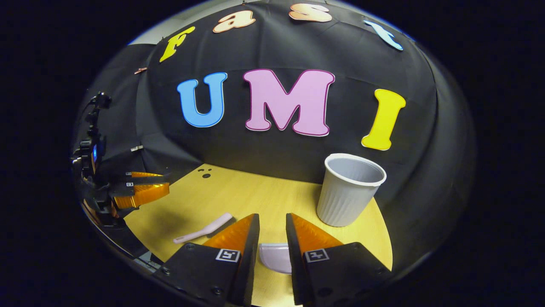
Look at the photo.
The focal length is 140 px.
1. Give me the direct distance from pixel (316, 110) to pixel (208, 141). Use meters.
about 0.551 metres
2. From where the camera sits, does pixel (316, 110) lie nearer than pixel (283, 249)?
no
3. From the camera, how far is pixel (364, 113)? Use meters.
about 0.408 metres
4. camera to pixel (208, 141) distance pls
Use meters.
about 0.662 metres
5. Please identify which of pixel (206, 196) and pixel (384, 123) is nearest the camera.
pixel (384, 123)
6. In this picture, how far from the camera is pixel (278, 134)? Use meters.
about 0.554 metres
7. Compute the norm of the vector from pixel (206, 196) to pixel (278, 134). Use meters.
about 0.458 metres
